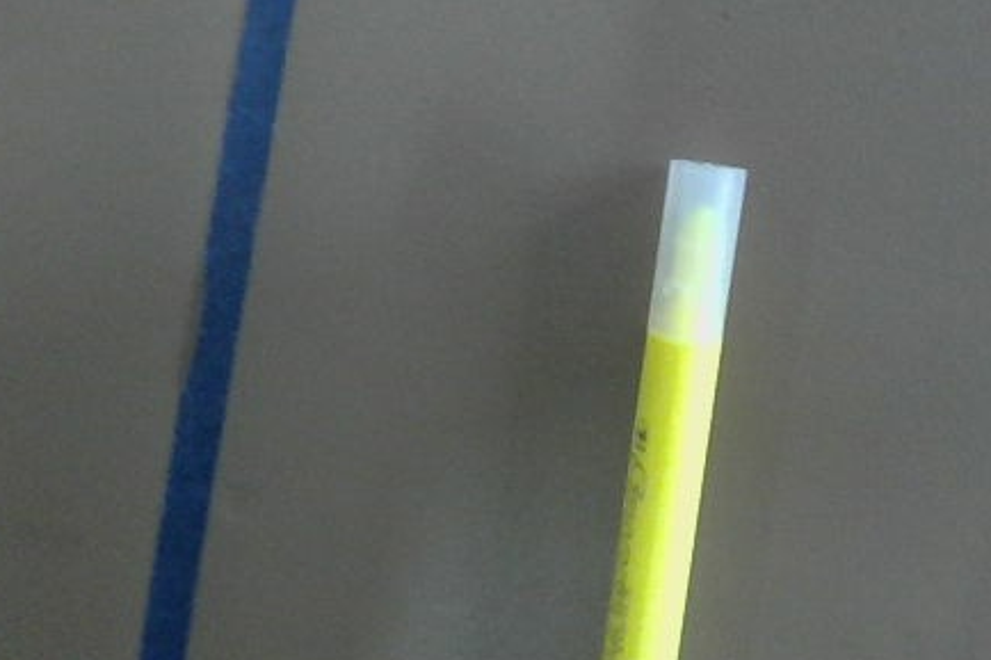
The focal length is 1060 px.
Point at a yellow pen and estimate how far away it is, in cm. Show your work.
Position in the image: (672, 496)
Opposite edges: (629, 450), (706, 461)
Span in the image = sqrt((706 - 629)^2 + (461 - 450)^2) = 78 px
Actual span ≈ 1.6 cm
Distance from the camera = focal length * actual span / span in the image = 1060 * 1.6 / 78 = 21.7 cm
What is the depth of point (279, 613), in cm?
22.9
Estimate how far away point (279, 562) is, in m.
0.228
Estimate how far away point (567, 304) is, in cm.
22.4
